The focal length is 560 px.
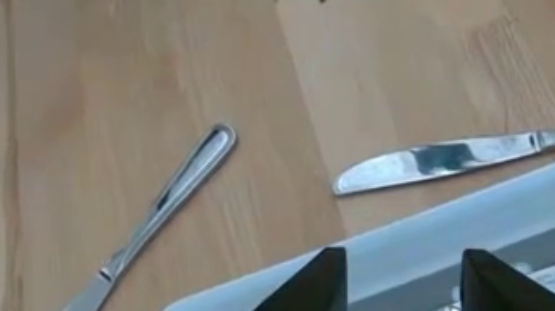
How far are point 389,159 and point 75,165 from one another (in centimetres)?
19.7

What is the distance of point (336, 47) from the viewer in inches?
14.20

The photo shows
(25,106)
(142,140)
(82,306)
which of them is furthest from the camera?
(25,106)

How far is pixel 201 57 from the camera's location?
1.258 feet

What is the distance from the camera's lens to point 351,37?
36.1 cm

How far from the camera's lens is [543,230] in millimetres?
269

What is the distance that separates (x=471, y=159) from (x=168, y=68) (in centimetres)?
20.6

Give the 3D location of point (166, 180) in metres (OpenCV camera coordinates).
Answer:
(-0.065, 0.015, 0.347)

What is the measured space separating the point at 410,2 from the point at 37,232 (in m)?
0.272

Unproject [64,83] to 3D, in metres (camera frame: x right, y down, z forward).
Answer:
(-0.142, -0.048, 0.402)

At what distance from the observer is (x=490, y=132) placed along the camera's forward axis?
307 millimetres

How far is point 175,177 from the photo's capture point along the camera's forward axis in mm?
344

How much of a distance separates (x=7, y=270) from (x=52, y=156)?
7.4 centimetres

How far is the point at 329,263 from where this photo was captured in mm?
94

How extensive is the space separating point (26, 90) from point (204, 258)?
0.186m

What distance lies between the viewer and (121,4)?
16.69 inches

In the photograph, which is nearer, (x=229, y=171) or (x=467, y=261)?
(x=467, y=261)

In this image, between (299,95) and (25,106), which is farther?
(25,106)

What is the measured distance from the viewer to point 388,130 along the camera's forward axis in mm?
324

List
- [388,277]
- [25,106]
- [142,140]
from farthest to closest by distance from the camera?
[25,106], [142,140], [388,277]

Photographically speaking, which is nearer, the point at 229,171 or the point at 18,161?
the point at 229,171

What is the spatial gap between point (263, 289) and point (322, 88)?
143 mm

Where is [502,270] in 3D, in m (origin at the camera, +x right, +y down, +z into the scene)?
(0.038, 0.019, 0.090)
